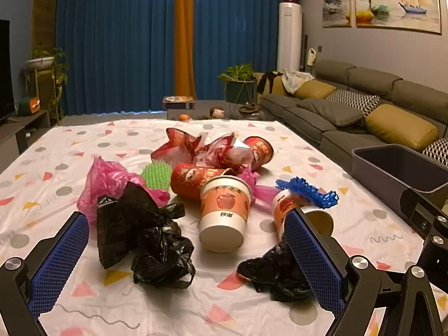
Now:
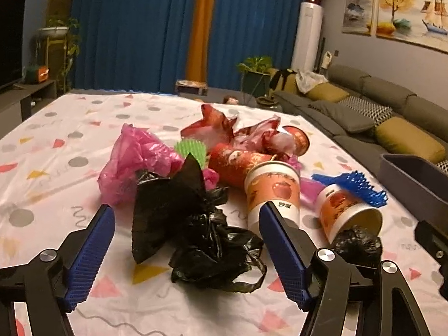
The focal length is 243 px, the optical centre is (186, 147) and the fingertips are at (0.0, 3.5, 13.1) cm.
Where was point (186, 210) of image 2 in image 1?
[142, 225]
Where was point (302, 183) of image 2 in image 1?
[258, 190]
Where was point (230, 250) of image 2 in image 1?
[169, 255]
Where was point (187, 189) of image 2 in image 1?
[136, 208]
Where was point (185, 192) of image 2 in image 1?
[136, 210]
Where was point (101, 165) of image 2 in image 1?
[80, 192]
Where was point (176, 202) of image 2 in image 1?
[131, 219]
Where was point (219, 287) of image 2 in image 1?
[170, 286]
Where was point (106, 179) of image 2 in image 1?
[82, 204]
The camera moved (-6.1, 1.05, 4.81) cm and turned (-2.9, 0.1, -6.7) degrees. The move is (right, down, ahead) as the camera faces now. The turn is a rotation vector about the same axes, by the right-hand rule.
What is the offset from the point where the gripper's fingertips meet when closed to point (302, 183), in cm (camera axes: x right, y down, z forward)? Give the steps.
Match in image 1: (258, 190)
Lens distortion: too large to triangulate
Estimated depth ≈ 31.8 cm
Right of the camera ≈ 16.6 cm
Down from the camera ≈ 5.2 cm
From the fingertips = (right, down, depth) − fingertips = (16.6, 5.2, 31.8) − (0.0, 3.5, 13.1) = (16.6, 1.7, 18.7) cm
Between the fingers? no
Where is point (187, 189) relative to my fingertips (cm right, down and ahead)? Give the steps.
Match in image 1: (136, 208)
Lens distortion: small
With the camera's turn undone = (136, 208) rotated by (2.9, -0.1, 6.7) degrees = (130, 189)
Parallax in x = 130 − 187 = -57 px
Pixels from centre = 130 − 186 = -56 px
Depth = (focal length × move right − pixels from centre × move ahead) / parallax = (243 × (-6.1) − (-56) × 4.81) / (-57) = (-1482.3 − (-269.36)) / (-57) = -1212.94 / (-57) = 21.3 cm
Right of the camera ≈ 0.0 cm
Down from the camera ≈ 3.8 cm
From the fingertips = (right, down, depth) − fingertips = (0.0, 3.8, 21.3) − (0.0, 3.5, 13.1) = (0.0, 0.3, 8.2) cm
Between the fingers? no
